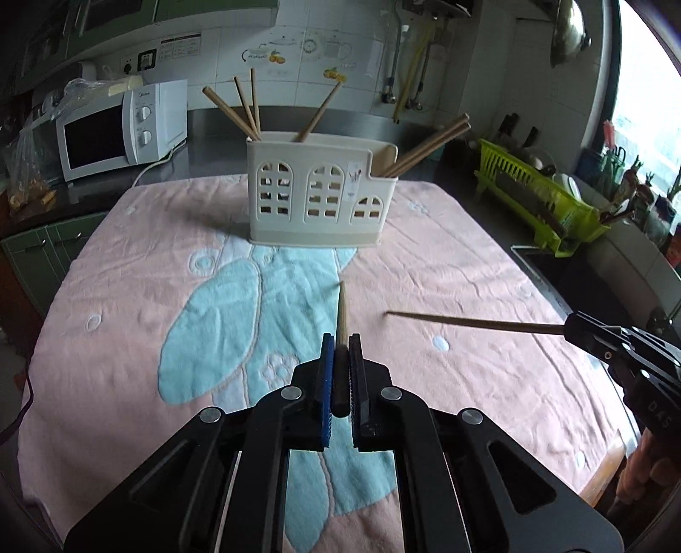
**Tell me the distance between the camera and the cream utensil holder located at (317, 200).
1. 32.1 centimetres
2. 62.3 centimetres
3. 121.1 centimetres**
1.

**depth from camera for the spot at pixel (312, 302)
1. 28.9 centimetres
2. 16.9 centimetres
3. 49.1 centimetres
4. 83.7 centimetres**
1.

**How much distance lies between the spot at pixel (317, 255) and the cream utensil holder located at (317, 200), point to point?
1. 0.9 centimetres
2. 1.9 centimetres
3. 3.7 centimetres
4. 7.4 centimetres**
4.

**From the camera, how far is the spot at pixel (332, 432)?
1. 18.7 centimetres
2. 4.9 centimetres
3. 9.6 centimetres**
1.

